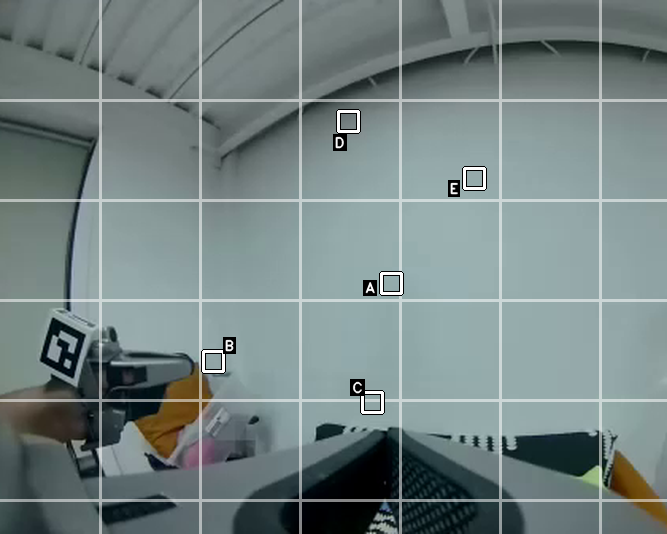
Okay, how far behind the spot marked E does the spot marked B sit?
625 mm
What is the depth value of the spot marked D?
1571 mm
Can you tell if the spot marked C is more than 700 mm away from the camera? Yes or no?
yes
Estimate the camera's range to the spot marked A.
1211 mm
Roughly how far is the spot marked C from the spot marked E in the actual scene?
1305 mm
